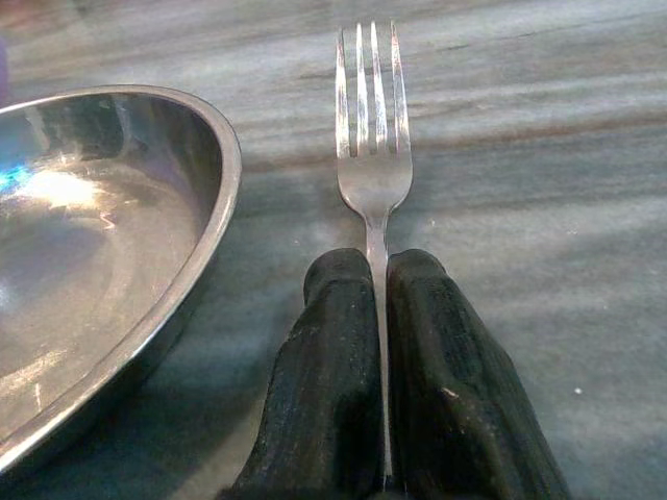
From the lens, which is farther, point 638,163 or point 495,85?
point 495,85

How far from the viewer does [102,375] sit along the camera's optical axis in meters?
0.070

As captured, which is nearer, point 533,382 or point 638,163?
point 533,382

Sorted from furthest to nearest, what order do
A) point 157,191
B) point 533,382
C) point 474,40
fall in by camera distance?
point 474,40 → point 157,191 → point 533,382

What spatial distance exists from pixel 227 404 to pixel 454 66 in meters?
0.176

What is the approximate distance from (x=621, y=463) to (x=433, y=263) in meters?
0.051

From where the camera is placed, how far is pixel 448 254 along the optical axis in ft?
0.388

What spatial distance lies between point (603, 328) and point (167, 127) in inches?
5.59

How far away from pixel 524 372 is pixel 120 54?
1.007 feet

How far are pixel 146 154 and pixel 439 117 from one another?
11.2 centimetres

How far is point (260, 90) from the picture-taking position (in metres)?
0.210

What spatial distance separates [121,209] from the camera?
144 mm

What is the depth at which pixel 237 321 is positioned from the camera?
113mm

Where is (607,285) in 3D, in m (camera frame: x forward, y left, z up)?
(0.104, -0.068, -0.010)

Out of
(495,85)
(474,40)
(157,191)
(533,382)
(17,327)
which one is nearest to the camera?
(533,382)

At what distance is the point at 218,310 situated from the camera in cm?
11.7

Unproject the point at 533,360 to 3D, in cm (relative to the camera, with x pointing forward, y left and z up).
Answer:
(9.4, -4.4, -2.6)

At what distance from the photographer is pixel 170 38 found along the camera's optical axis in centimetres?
29.1

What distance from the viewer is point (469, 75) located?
0.618 ft

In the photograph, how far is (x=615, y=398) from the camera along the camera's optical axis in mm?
86

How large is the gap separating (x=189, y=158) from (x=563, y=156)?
0.124 m

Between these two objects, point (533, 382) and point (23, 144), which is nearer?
point (533, 382)

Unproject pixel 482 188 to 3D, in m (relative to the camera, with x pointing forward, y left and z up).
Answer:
(0.135, -0.048, 0.018)
